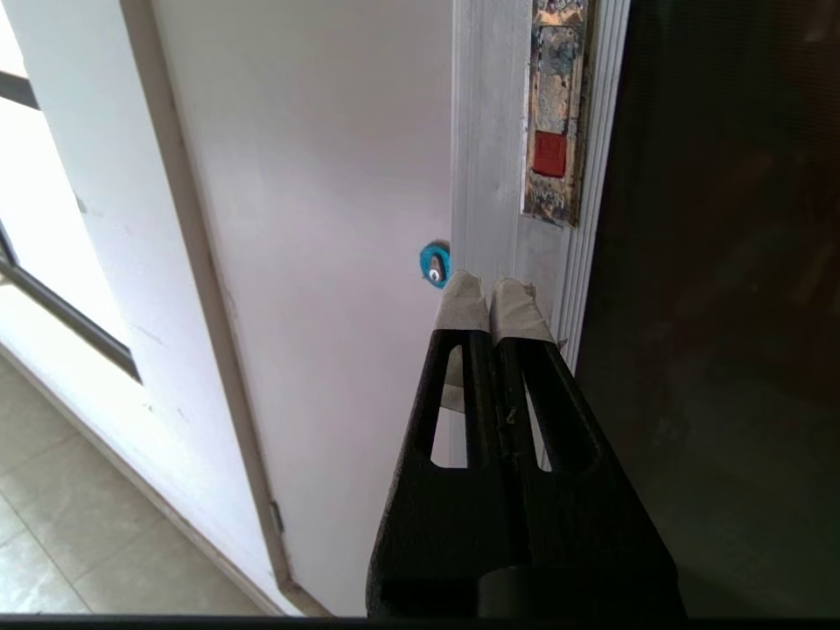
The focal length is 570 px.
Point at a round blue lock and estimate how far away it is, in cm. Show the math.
Position in the image: (430, 259)
Edges: (433, 242), (438, 287)
Apparent span = sqrt((438 - 433)^2 + (287 - 242)^2) = 45 px
Actual span: about 4.5 cm
Depth = focal length * actual span / apparent span = 570 * 4.5 / 45 = 57.0 cm
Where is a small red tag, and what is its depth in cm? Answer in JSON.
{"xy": [550, 160], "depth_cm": 20.7}
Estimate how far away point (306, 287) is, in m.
0.768
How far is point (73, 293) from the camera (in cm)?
165.9
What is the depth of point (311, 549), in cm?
121.4
